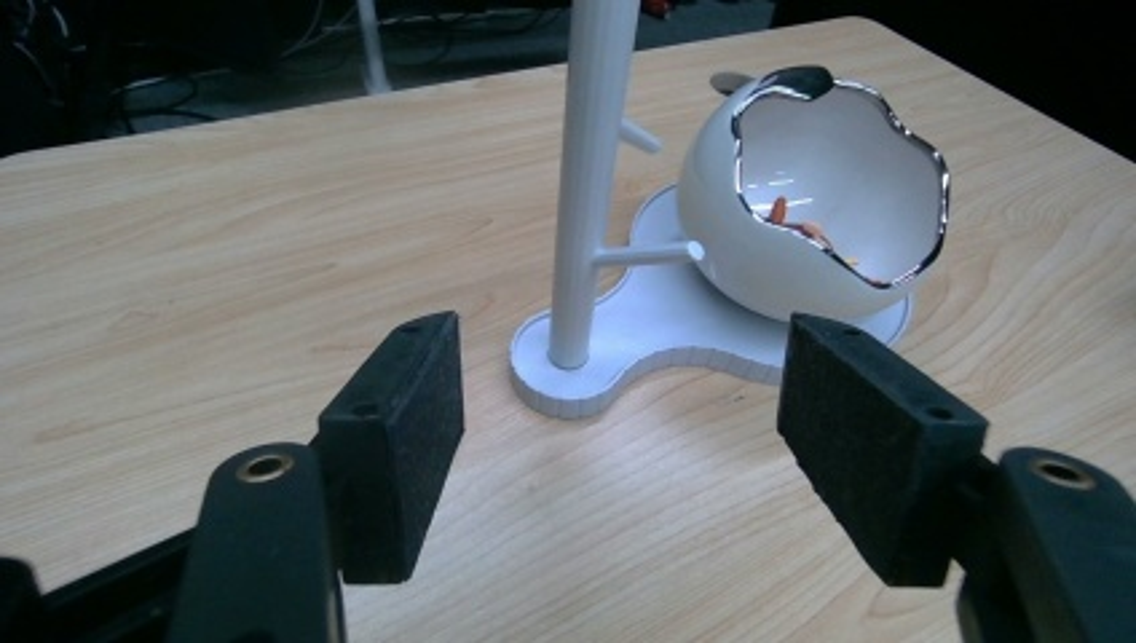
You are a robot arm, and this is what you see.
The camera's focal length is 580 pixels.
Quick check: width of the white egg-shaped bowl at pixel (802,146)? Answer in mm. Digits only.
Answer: 122
